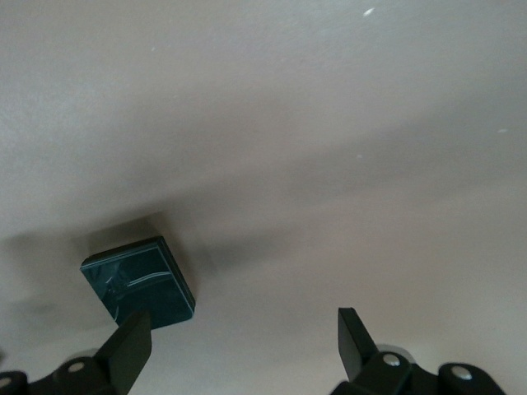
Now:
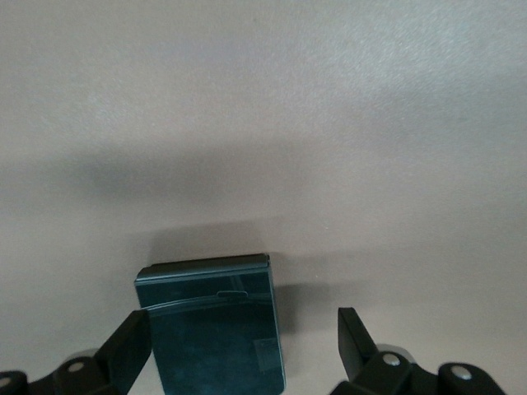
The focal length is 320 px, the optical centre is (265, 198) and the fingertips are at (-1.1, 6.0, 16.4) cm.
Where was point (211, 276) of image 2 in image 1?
[126, 256]
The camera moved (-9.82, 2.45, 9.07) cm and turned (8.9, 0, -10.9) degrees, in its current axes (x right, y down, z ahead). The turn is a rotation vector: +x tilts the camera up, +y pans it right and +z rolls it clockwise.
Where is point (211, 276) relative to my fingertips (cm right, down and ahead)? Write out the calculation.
Same point in image 1: (126, 256)
Lens distortion: small
With the camera's turn undone = (126, 256) rotated by (-8.9, 0, 10.9) degrees = (108, 280)
Parallax in x = 108 - 211 = -103 px
Pixels from centre = 108 - 265 = -157 px
Depth = (focal length * move right - pixels from centre * move ahead) / parallax = (320 * (-9.82) - (-157) * 9.07) / (-103) = (-3142.4 - (-1423.99)) / (-103) = -1718.41 / (-103) = 16.7 cm
Right of the camera = (x - centre x) * depth / focal length = (211 - 265) * 16.7 / 320 = -2.8 cm
Down from the camera = (y - centre y) * depth / focal length = (276 - 198) * 16.7 / 320 = 4.1 cm
Offset = (right, down, depth) - fingertips = (-2.8, 4.1, 16.7) - (-1.1, 6.0, 16.4) = (-1.7, -1.9, 0.3) cm
Between the fingers? no
